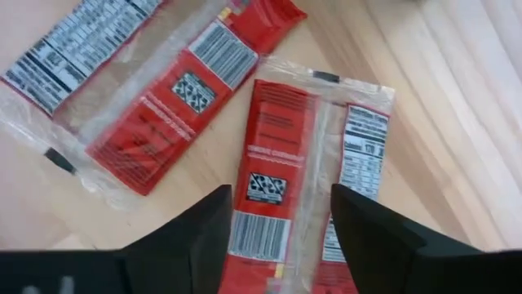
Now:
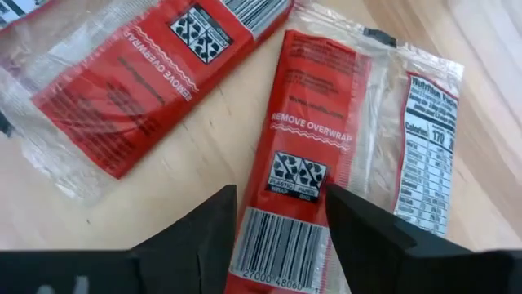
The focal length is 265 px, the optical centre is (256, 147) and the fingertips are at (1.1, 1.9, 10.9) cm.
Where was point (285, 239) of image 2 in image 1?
[260, 229]
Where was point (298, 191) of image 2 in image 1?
[267, 198]
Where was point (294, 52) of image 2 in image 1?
[261, 98]
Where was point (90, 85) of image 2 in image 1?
[122, 137]
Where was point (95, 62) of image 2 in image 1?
[124, 121]
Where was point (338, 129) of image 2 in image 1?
[294, 153]
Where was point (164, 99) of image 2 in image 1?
[172, 141]
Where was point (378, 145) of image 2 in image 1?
[322, 161]
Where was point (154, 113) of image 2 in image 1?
[166, 151]
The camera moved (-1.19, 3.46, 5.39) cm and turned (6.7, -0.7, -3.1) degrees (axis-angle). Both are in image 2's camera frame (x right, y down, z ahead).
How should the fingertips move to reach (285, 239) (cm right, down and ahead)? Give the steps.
Same point in image 1: (260, 229)
Lens distortion: small
Without the rotation = (260, 229) rotated by (-6.7, 0.7, 3.1) degrees = (258, 265)
Disparity in x = 258 - 285 = -27 px
Pixels from centre = 258 - 256 = 2 px
Depth = (focal length * move right - pixels from centre * move ahead) / disparity = (265 * (-1.19) - 2 * 5.39) / (-27) = (-315.35 - 10.78) / (-27) = -326.13 / (-27) = 12.1 cm
Right of the camera = (x - centre x) * depth / focal length = (285 - 256) * 12.1 / 265 = 1.3 cm
Down from the camera = (y - centre y) * depth / focal length = (239 - 147) * 12.1 / 265 = 4.2 cm
Offset = (right, down, depth) - fingertips = (1.3, 4.2, 12.1) - (1.1, 1.9, 10.9) = (0.2, 2.3, 1.2) cm
Between the fingers? no
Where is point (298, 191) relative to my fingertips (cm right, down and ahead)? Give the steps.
Same point in image 1: (267, 198)
Lens distortion: small
Without the rotation = (267, 198) rotated by (-6.7, 0.7, 3.1) degrees = (267, 232)
Disparity in y = 232 - 191 = 41 px
Pixels from centre = 232 - 147 = 85 px
Depth = (focal length * move down - pixels from centre * move ahead) / disparity = (265 * 3.46 - 85 * 5.39) / 41 = (916.9 - 458.15) / 41 = 458.75 / 41 = 11.2 cm
Right of the camera = (x - centre x) * depth / focal length = (298 - 256) * 11.2 / 265 = 1.8 cm
Down from the camera = (y - centre y) * depth / focal length = (191 - 147) * 11.2 / 265 = 1.9 cm
Offset = (right, down, depth) - fingertips = (1.8, 1.9, 11.2) - (1.1, 1.9, 10.9) = (0.7, 0.0, 0.3) cm
Between the fingers? yes
